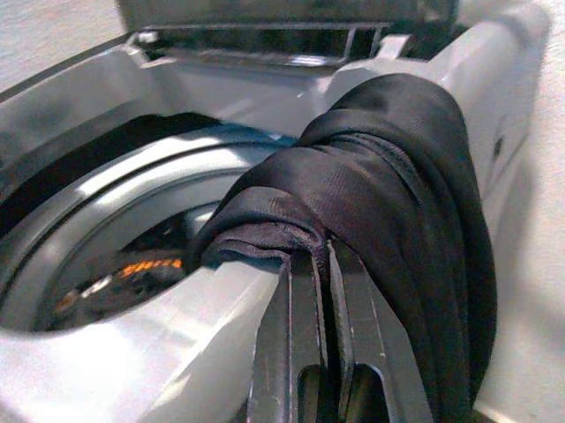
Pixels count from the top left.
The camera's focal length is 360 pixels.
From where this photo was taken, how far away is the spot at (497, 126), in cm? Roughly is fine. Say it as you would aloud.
Twenty-three centimetres.
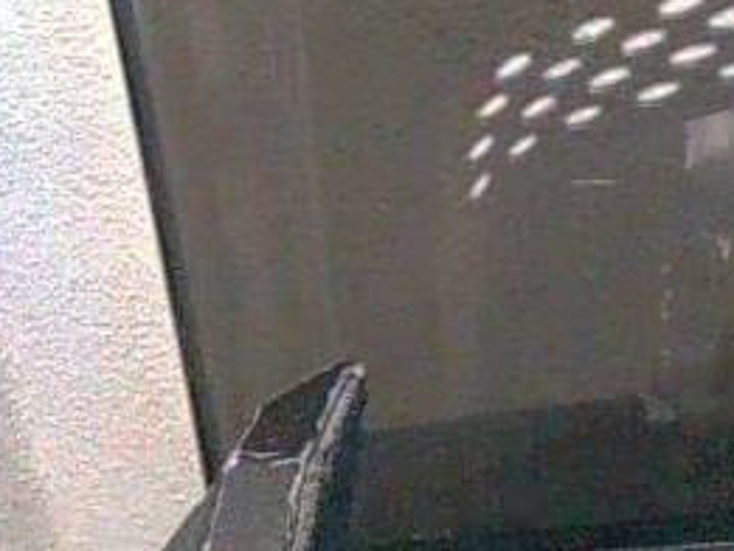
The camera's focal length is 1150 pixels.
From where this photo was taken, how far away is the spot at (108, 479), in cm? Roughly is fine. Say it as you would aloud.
Fifty-four centimetres.
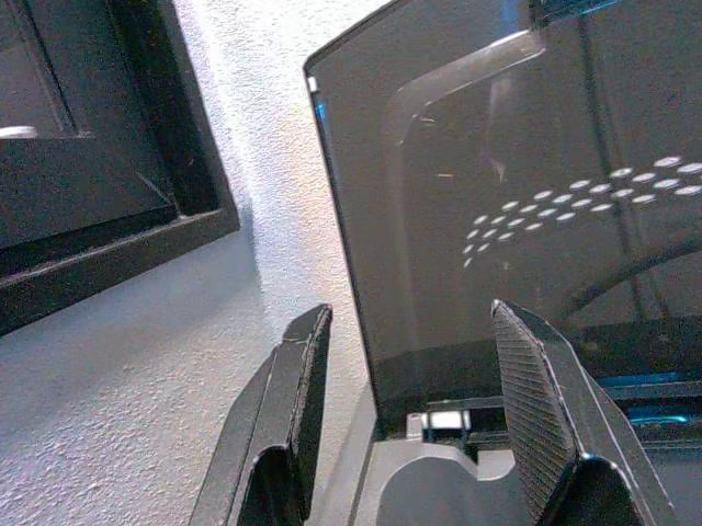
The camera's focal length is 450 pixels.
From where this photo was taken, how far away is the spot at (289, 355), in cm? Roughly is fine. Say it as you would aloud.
Eight centimetres.
